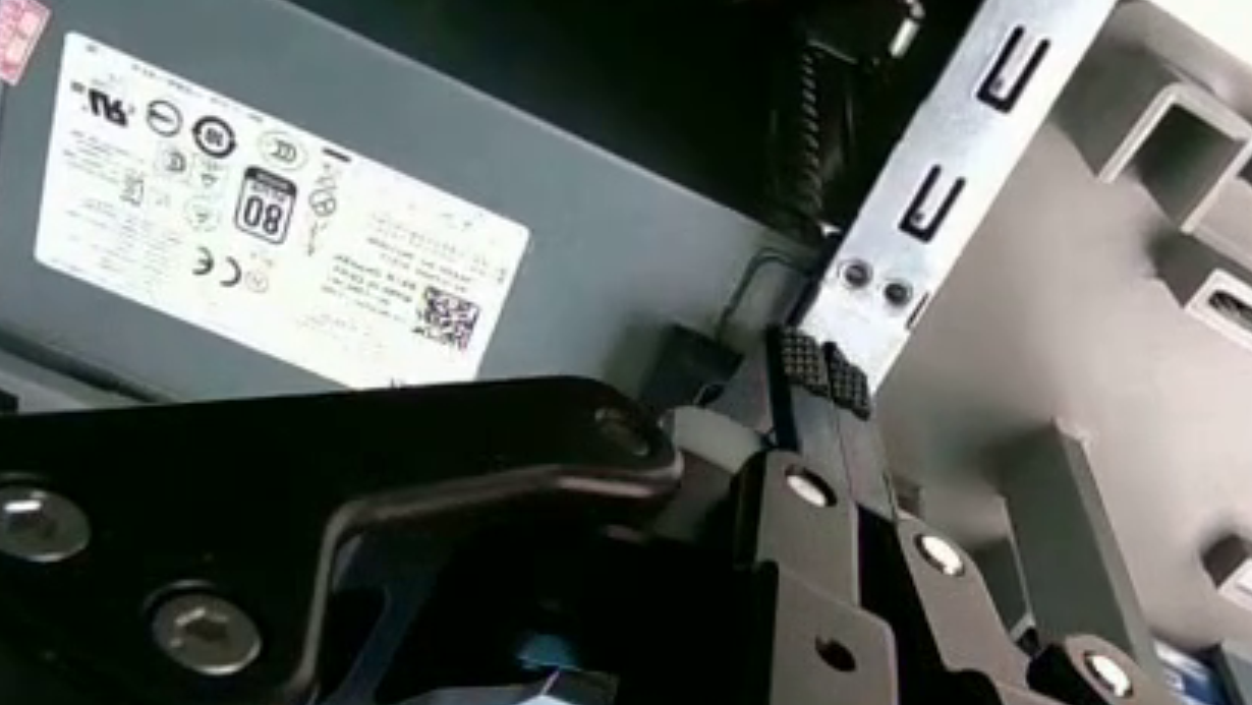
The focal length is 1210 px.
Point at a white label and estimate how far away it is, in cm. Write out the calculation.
Location: (196, 209)
Opposite edges: (49, 145), (494, 323)
Apparent span = √((494 - 49)² + (323 - 145)²) = 479 px
True span ≈ 7.8 cm
Depth = focal length · true span / apparent span = 1210 · 7.8 / 479 = 19.7 cm
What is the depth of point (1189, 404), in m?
0.386
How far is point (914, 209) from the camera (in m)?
0.182
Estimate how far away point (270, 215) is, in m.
0.202
